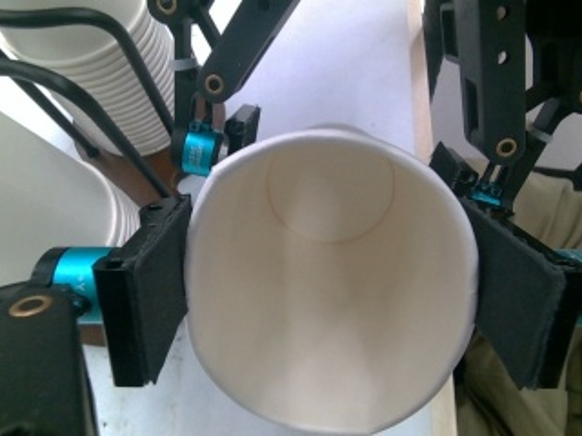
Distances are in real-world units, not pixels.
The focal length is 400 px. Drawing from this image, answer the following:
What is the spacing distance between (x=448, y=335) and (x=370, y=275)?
42mm

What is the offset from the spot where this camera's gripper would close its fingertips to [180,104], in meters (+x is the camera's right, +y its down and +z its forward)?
(-0.041, -0.042, 0.006)

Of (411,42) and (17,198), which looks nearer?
(17,198)

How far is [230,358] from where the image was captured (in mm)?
96

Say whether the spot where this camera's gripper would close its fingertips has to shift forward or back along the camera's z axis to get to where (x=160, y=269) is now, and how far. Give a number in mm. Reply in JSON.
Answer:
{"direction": "back", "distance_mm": 37}

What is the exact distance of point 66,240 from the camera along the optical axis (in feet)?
0.52

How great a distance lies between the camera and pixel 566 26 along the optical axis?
3.81 inches

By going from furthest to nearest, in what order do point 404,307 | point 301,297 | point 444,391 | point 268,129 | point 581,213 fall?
point 581,213, point 268,129, point 444,391, point 301,297, point 404,307

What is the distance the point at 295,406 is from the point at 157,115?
0.19 m

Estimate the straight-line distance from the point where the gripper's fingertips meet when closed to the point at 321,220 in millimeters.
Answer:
40

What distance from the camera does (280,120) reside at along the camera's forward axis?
28.3 centimetres

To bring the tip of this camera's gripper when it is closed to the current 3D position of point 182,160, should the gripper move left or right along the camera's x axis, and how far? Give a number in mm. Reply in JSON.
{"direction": "left", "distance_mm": 42}

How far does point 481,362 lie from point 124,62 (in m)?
0.33

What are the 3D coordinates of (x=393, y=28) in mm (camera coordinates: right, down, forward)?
(80, -149, 309)

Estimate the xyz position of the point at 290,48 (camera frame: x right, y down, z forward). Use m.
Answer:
(-0.001, -0.132, 0.307)

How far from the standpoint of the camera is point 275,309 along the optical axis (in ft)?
0.38

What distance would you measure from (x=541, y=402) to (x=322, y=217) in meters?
0.24

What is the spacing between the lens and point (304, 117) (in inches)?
11.15

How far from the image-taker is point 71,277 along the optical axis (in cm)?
7.3

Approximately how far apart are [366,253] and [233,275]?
5.3 centimetres

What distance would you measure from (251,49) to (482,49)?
5.9cm

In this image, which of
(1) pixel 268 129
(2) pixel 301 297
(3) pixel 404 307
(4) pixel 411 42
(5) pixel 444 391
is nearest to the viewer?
(3) pixel 404 307

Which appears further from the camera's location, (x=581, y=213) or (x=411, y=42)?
(x=581, y=213)

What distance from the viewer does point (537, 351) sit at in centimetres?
6.8

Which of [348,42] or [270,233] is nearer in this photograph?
[270,233]

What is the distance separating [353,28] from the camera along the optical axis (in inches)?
12.23

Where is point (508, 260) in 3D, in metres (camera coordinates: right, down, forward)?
(0.041, 0.008, 0.075)
